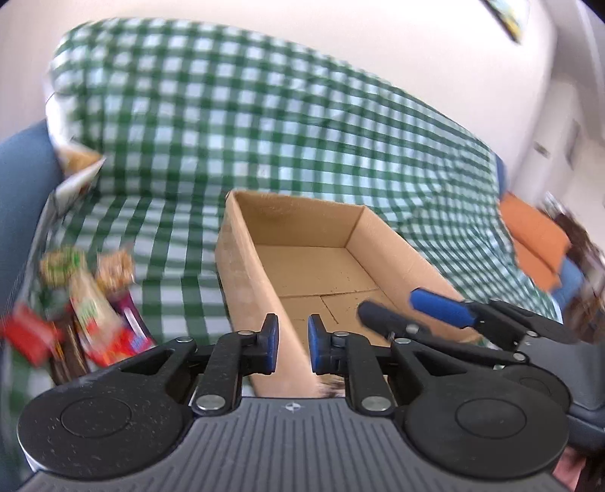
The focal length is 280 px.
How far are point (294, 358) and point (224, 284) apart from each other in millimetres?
240

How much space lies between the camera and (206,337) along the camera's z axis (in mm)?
355

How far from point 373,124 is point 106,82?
71.0 cm

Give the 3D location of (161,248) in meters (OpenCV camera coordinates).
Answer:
(-0.235, -0.009, 0.458)

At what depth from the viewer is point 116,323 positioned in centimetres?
26.6

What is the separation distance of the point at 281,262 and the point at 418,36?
101.4 cm

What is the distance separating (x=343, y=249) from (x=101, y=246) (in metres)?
0.479

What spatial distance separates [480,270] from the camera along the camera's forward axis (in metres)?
0.834

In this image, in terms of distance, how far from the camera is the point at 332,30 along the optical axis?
26.30 inches

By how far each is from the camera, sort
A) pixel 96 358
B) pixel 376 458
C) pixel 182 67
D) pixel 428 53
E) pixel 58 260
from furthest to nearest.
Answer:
pixel 428 53
pixel 182 67
pixel 58 260
pixel 96 358
pixel 376 458

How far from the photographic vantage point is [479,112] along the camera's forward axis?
108.4cm

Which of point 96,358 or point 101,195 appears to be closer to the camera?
point 96,358

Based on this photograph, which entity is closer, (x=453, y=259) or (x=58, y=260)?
(x=58, y=260)

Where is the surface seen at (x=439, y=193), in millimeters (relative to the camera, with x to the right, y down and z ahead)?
(551, -227, 951)

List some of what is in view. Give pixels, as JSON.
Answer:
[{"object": "white paper bag", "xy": [71, 178]}]

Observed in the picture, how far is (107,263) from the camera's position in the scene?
0.328 m

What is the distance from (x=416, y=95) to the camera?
90.4cm

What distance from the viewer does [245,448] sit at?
0.046m
